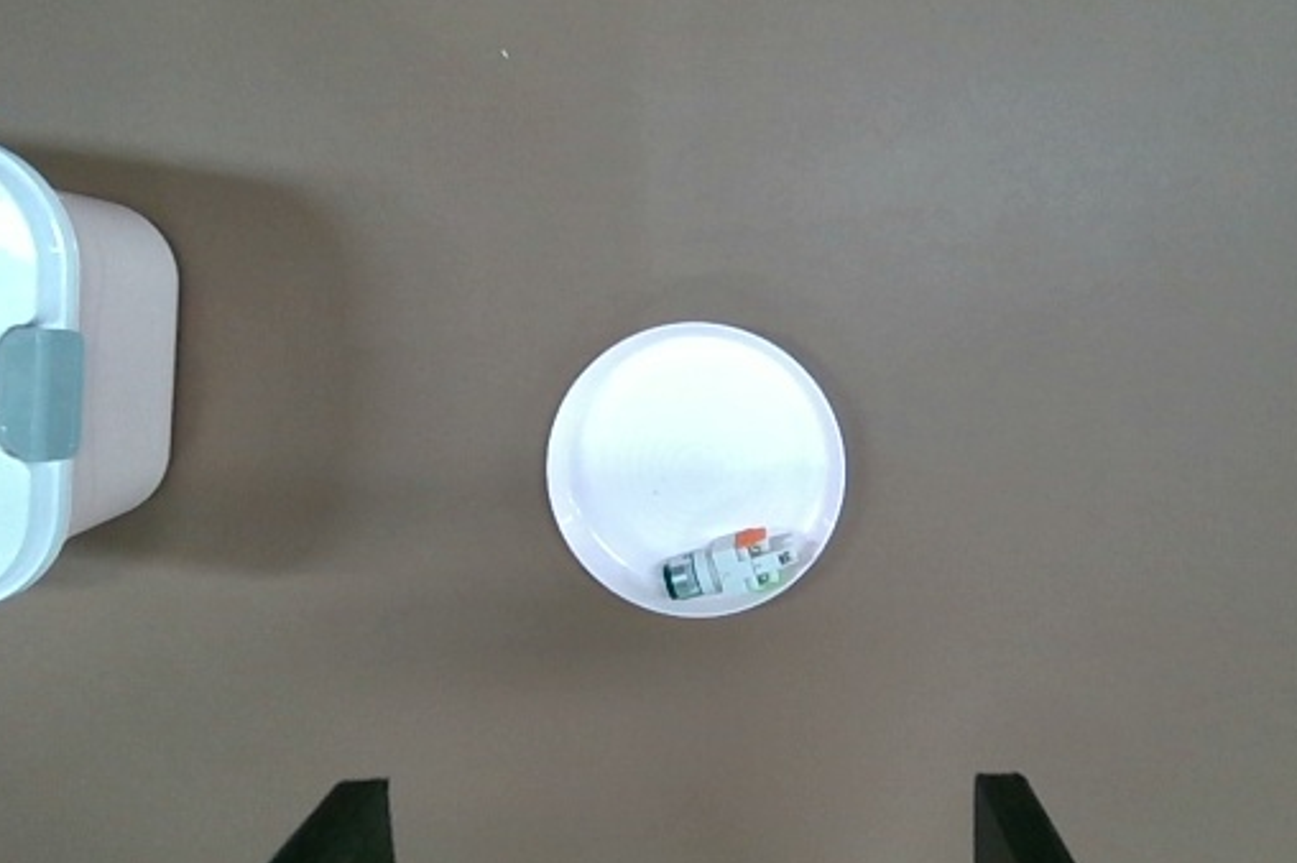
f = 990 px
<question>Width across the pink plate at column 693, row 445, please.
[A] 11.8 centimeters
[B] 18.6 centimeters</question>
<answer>[B]</answer>
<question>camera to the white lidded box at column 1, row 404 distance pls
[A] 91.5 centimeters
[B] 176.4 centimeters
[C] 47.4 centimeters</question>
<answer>[C]</answer>
